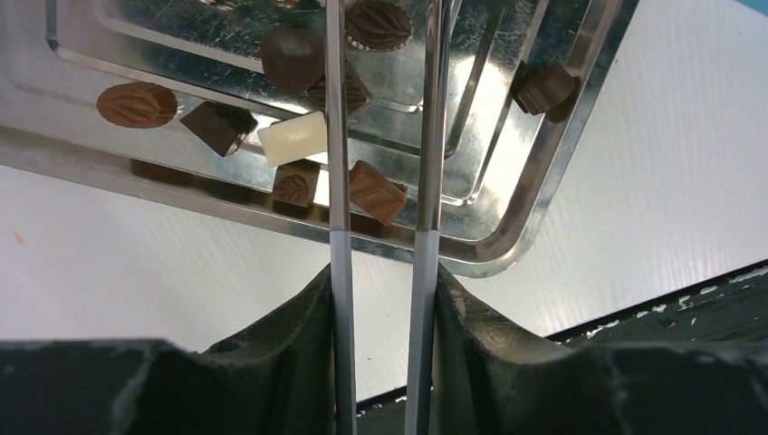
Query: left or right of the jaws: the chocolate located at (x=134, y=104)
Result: left
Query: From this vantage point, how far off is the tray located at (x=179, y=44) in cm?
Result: 20.3
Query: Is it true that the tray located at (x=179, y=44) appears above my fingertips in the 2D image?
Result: yes
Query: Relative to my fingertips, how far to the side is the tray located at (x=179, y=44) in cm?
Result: left: 10.8
